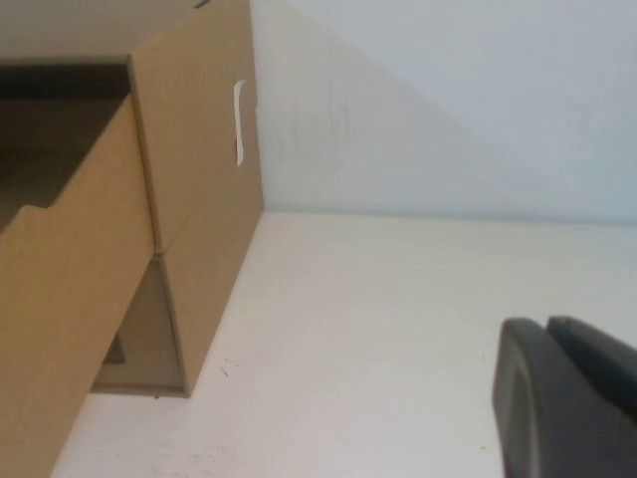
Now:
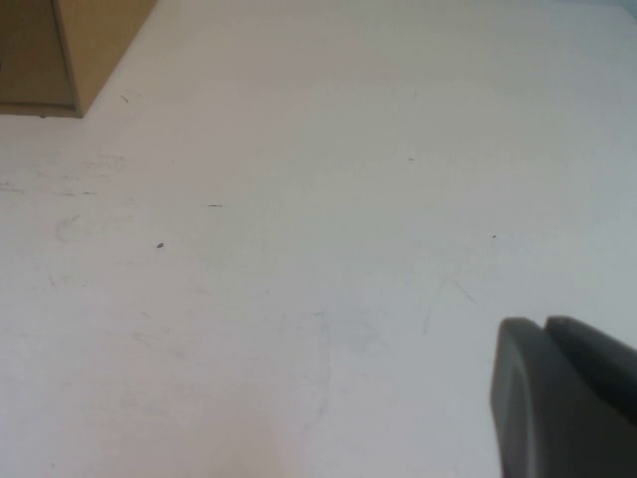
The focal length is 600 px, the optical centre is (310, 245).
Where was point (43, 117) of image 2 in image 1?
[156, 396]
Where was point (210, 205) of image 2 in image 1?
out of view
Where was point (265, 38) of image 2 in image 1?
[344, 287]
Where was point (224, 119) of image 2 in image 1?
[310, 395]
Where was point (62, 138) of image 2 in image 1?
[172, 424]
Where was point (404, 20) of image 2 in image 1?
[470, 259]
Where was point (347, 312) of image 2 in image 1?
out of view
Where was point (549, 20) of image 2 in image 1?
[611, 255]
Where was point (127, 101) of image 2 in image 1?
[227, 373]
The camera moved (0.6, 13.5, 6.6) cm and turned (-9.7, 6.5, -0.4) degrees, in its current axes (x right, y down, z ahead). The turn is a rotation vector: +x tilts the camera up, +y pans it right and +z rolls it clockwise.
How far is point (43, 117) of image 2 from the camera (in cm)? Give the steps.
Same point in image 1: (156, 396)
Lens distortion: small
Without the rotation = (156, 396) rotated by (9.7, -6.5, 0.4) degrees = (86, 293)
Parallax in y = 293 - 117 = 176 px
Pixels from centre = 293 - 245 = 48 px
Depth = (focal length × move down - pixels from centre × move ahead) / parallax = (600 × 13.5 - 48 × 6.6) / 176 = (8100 - 316.8) / 176 = 7783.2 / 176 = 44.2 cm
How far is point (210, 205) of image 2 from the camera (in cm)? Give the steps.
Same point in image 1: out of view, so can't triangulate
Depth by eye ≈ 37.2 cm
